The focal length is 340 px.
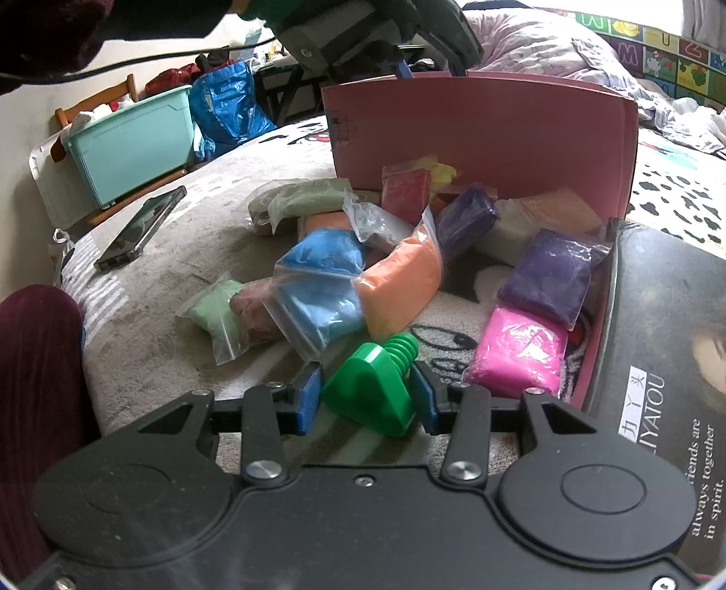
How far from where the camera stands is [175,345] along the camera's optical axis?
0.192 meters

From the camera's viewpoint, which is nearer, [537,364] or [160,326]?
[537,364]

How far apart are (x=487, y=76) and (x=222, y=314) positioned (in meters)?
0.410

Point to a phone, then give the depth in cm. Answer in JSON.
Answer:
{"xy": [141, 227], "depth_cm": 34.2}

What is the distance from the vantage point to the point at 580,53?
2.515 feet

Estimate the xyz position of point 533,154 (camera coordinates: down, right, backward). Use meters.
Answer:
(-0.105, 0.128, -0.217)

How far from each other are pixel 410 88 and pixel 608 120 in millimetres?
158

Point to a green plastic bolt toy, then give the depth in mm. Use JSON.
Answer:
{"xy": [372, 386], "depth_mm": 114}

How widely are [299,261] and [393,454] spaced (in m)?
0.107

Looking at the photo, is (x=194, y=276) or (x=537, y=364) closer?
(x=537, y=364)

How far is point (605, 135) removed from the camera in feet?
0.586

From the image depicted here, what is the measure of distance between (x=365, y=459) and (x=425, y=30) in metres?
0.330

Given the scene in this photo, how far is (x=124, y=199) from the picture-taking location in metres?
0.923

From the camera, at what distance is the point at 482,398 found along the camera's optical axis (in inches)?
3.27

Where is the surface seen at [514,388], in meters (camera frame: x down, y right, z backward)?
(0.040, 0.062, -0.127)

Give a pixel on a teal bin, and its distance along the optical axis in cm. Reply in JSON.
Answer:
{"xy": [132, 141], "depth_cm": 85.1}

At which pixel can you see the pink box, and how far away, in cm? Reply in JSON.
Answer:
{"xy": [481, 136], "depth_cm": 23.2}

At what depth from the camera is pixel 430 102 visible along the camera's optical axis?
9.30 inches

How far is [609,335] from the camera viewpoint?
0.115 metres

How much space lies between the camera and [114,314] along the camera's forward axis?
0.232m

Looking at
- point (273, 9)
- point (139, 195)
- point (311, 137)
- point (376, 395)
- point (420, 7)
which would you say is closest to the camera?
point (376, 395)

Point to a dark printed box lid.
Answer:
(658, 363)
